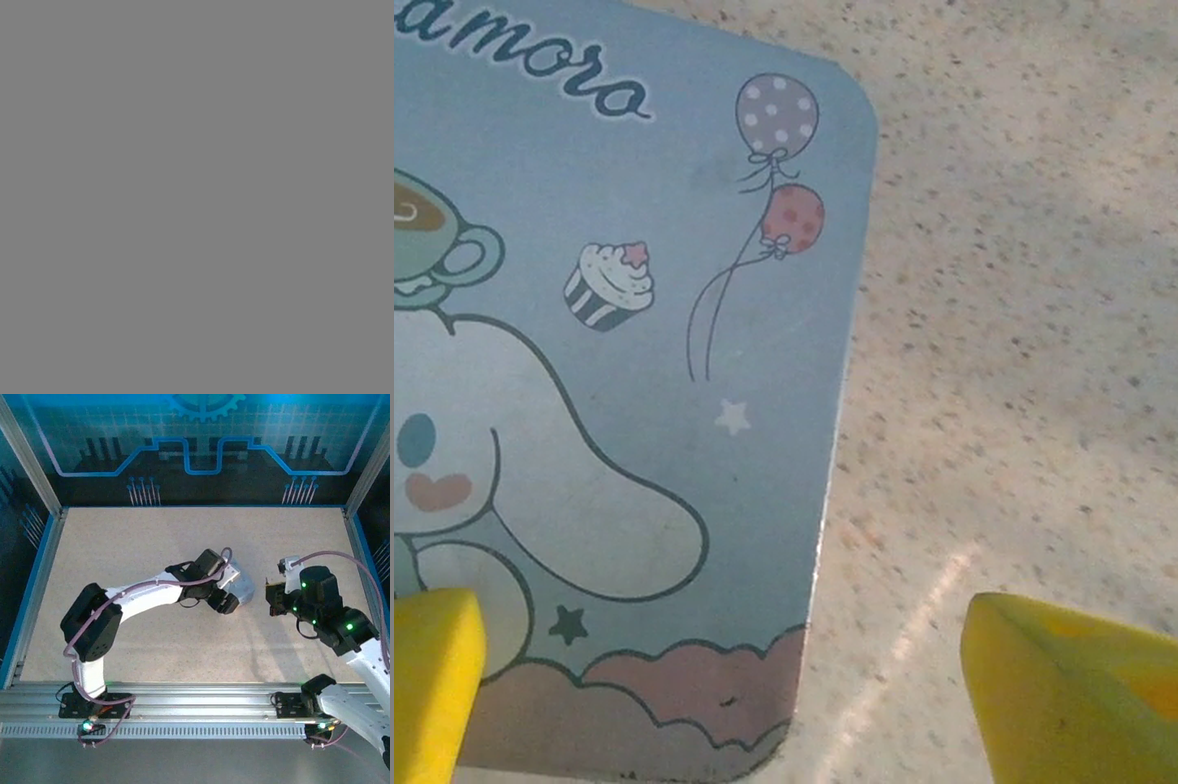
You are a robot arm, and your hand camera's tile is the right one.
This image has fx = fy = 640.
How far laterally do the gripper fingers have to travel to be aligned with the tin box at column 519, row 327?
[A] right by 3.3 cm [B] left by 3.3 cm
-> B
How far ahead of the fingertips is the tin box at column 519, row 327, measured along the gripper's pointing direction?
[A] 1.0 cm [B] 0.6 cm [C] 2.7 cm [D] 1.7 cm
-> C
From the gripper's perspective, how far above or below its aim is the tin box at column 519, row 327?
[A] up by 3.6 cm [B] down by 3.6 cm
-> A
